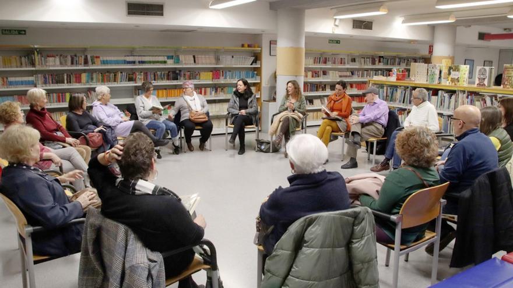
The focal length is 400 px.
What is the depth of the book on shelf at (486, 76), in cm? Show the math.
Endpoints: (484, 66), (484, 86)
Physical size: about 31.0 cm
Size in the image = 86 - 66 = 20 px
Depth = focal length * physical size / size in the image = 400 * 31.0 / 20 = 620.0 cm
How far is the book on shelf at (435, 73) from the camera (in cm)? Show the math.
Endpoints: (434, 64), (434, 83)
Physical size: about 33.1 cm
Size in the image = 83 - 64 = 19 px
Depth = focal length * physical size / size in the image = 400 * 33.1 / 19 = 696.8 cm
